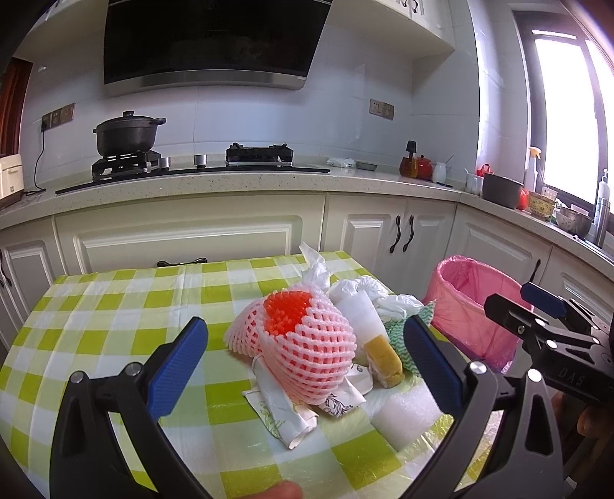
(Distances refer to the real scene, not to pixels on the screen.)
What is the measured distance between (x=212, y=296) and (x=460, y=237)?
904 mm

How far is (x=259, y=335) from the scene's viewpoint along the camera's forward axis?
173mm

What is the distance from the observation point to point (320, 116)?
1.03 m

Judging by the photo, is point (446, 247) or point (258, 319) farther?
point (446, 247)

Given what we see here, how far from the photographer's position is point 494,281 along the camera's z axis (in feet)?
1.40

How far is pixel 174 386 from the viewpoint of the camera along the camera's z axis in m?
0.07

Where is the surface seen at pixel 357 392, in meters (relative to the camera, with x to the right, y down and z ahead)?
(0.052, 0.142, 0.207)

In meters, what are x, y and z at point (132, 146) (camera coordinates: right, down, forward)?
(-0.536, -0.330, 0.533)

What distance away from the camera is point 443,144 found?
1006mm

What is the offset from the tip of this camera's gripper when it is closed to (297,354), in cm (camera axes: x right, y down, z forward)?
(-0.6, 3.9, 3.1)

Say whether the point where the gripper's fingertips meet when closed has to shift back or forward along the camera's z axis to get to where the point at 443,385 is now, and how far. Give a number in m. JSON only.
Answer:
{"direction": "back", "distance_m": 0.062}

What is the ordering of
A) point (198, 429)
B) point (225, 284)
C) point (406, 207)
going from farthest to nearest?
point (406, 207) > point (225, 284) > point (198, 429)

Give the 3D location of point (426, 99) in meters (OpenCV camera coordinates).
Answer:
(0.707, -0.898, 1.040)

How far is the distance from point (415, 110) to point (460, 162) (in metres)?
0.48

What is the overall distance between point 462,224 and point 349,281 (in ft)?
2.39

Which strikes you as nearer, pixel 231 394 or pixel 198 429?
pixel 198 429

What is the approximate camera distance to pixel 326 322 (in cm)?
17.5

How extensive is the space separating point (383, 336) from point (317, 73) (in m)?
1.20

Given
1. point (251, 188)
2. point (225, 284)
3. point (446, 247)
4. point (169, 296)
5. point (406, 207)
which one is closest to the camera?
point (169, 296)

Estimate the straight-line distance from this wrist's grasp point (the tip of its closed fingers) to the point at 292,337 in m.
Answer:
0.04

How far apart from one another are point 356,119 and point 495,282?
41.11 inches

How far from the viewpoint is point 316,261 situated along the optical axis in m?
0.41

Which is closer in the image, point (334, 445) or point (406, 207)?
point (334, 445)

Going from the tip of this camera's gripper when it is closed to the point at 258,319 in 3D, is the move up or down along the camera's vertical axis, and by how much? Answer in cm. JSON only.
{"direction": "down", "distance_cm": 2.2}

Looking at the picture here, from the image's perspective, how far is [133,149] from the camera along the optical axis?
54.2 centimetres

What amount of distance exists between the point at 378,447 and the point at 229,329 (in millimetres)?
222

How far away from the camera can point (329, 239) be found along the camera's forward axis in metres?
0.65
